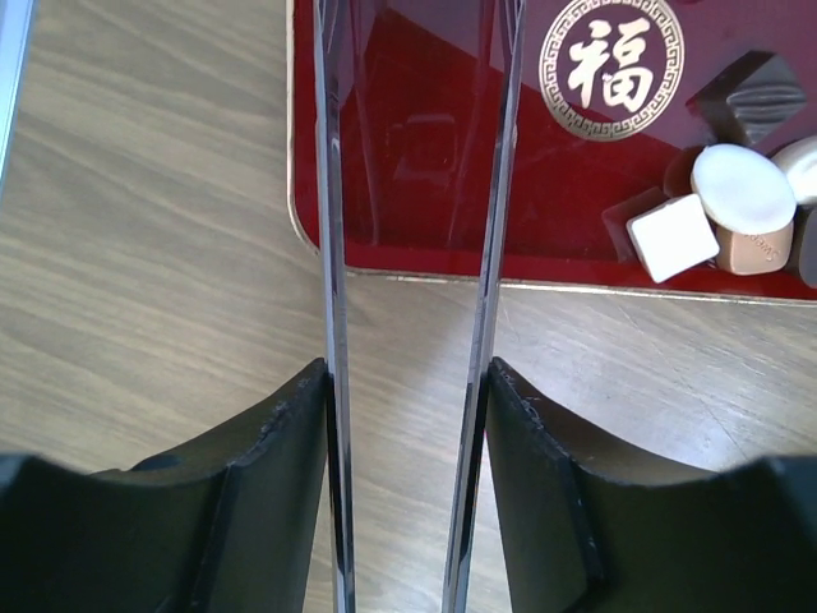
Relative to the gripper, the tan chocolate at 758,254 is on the right.
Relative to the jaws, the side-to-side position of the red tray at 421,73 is 0.2 inches right.
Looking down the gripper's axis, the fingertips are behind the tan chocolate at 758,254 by 2.5 inches.
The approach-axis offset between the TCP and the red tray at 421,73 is 4.4 inches.
